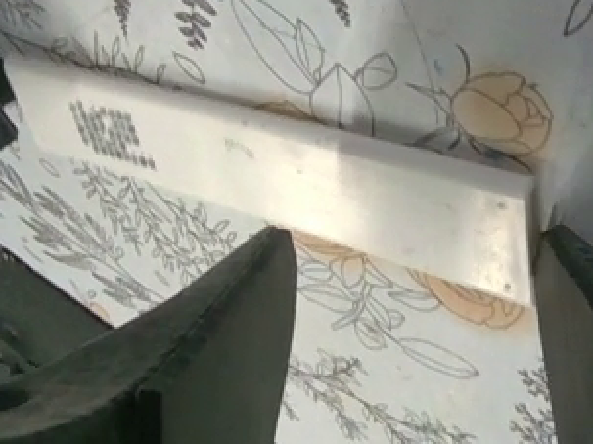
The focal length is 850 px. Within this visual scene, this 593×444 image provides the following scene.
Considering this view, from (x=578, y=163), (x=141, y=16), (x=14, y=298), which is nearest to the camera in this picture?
(x=578, y=163)

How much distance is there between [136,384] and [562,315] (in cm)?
6.3

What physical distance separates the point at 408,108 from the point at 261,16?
0.035 meters

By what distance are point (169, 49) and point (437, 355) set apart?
90mm

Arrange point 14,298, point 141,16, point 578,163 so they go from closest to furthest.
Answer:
1. point 578,163
2. point 141,16
3. point 14,298

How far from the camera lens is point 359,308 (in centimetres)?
19.9

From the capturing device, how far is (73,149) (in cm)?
23.2

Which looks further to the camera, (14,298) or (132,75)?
(14,298)

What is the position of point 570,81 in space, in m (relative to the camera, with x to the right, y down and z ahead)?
(0.043, -0.022, 0.126)

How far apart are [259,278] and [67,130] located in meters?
0.126

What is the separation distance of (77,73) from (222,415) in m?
0.137

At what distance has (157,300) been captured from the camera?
265 millimetres

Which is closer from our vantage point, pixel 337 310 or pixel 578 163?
pixel 578 163

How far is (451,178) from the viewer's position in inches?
5.93

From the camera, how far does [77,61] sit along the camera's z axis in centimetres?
21.8

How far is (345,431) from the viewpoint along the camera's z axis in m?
0.237

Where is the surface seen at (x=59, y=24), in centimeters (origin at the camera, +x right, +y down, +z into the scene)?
(-5.7, -4.9, 21.4)

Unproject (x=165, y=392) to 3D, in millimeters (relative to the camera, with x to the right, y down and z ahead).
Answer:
(-11, 15, 81)

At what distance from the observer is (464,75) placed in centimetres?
13.9

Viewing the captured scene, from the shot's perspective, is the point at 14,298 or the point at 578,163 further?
the point at 14,298

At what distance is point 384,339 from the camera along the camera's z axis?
199mm

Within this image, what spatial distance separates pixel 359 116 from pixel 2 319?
0.246m

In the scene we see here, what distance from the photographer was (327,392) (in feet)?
0.758
